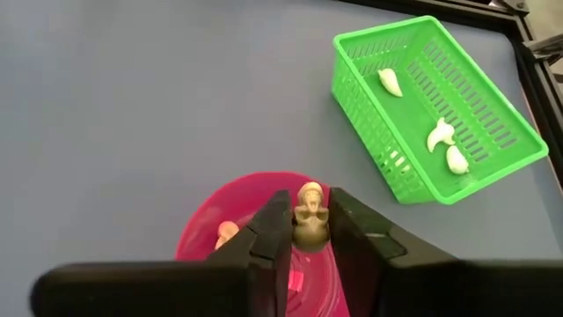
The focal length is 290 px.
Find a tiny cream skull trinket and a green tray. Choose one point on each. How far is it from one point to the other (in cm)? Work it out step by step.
Tiny cream skull trinket: at (311, 236), depth: about 9.8 cm
Green tray: at (450, 92), depth: about 26.4 cm
Offset in the image plane: about 17.2 cm
Depth offset = 26.4 - 9.8 = 16.6 cm
Straight-line distance = sqrt(offset in the image plane^2 + depth offset^2) = sqrt(17.2^2 + 16.6^2) = 23.9 cm
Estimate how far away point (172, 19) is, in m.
0.297
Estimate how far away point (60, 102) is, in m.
0.237
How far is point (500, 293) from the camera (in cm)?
3.5
